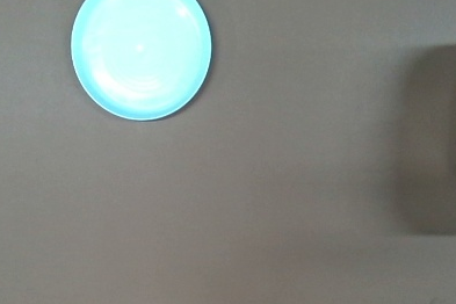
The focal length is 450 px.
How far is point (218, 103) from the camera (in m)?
0.617
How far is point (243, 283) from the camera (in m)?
0.668
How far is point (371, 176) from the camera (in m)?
0.628
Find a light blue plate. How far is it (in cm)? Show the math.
Position in the image: (140, 41)
Opposite edges: (77, 14), (204, 77)
Span in pixels = sqrt((204 - 77)^2 + (77 - 14)^2) = 142 px
Physical span: about 18.5 cm
Distance = focal length * physical span / span in pixels = 450 * 18.5 / 142 = 58.6 cm
